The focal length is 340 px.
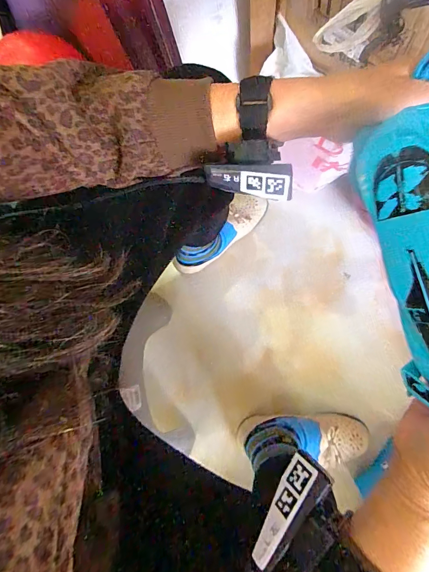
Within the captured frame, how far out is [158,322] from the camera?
685mm

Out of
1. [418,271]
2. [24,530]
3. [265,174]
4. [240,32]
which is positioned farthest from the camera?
[240,32]

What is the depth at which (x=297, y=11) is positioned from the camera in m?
0.387

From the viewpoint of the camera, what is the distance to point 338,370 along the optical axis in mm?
692

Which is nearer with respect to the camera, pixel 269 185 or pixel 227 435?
pixel 269 185

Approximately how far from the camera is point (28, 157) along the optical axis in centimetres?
23.2

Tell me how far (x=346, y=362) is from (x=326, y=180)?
377 mm

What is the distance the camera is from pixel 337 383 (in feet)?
2.249

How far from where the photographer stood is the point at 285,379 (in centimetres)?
72.1

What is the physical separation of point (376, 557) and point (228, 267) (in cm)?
58.0

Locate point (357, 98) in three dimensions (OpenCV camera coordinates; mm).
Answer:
(107, -140, 217)

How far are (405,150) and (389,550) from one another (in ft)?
0.779

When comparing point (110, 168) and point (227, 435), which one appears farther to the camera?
point (227, 435)

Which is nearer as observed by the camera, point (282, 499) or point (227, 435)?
point (282, 499)

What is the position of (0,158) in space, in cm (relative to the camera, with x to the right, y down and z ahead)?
(-12.8, -8.0, 21.5)

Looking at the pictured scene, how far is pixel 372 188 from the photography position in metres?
0.211

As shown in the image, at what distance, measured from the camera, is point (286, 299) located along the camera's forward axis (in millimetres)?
744

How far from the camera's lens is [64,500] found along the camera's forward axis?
0.177 metres

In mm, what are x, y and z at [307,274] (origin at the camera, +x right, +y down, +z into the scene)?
(208, -31, 727)

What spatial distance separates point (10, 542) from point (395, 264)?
0.716 ft

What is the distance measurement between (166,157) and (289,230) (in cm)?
51.1

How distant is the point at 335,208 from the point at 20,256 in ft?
1.935

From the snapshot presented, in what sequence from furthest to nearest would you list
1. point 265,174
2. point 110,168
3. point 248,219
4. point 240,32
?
point 248,219 → point 240,32 → point 110,168 → point 265,174
